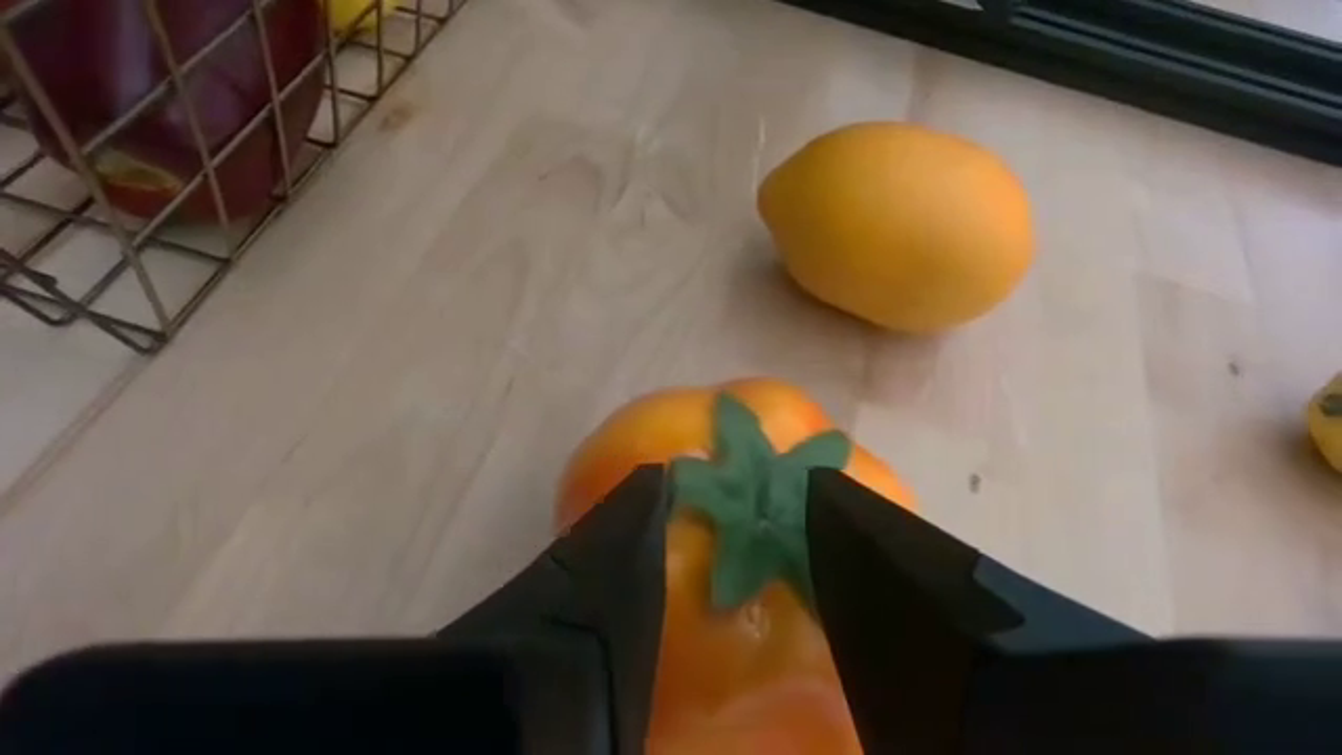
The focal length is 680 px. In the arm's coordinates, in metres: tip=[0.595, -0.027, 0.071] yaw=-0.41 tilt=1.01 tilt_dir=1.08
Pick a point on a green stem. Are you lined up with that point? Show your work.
Green stem: at (749, 504)
Spot straight below the gripper: (742, 500)
Gap right in the image ≈ 0.001 m
Gap up in the image ≈ -0.001 m
Image right, in the arm's axes = (cos(yaw), sin(yaw)) = (cos(-0.41), sin(-0.41)) = (0.917, -0.399)
Image up, in the arm's axes = (-sin(yaw), cos(yaw)) = (0.399, 0.917)
Move = gap right * image right + gap up * image up = 0.001 * (0.917, -0.399) + (-0.001) * (0.399, 0.917) = (0.001, -0.001) m
New position = tip + move = (0.595, -0.027) + (0.001, -0.001) = (0.596, -0.028) m
Length of the move = sqrt(0.001^2 + (-0.001)^2) = 0.001 m
Lined up (within 0.02 m)? 0.001 < 0.02, so yes
